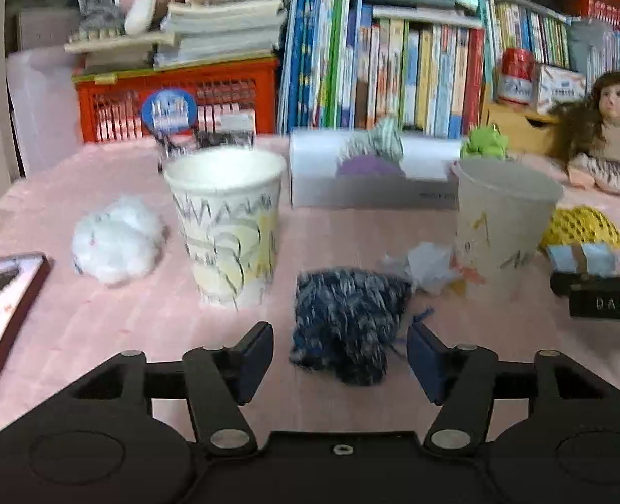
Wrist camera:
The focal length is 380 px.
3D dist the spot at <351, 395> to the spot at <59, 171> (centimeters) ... 55.4
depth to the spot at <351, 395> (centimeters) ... 18.5
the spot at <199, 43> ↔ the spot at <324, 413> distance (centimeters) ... 56.6
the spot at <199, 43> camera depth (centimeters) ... 51.9
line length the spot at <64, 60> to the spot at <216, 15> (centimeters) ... 29.1
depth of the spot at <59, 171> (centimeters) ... 49.1
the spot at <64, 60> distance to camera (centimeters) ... 49.9
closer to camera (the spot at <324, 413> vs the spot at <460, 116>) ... spot at <324, 413>
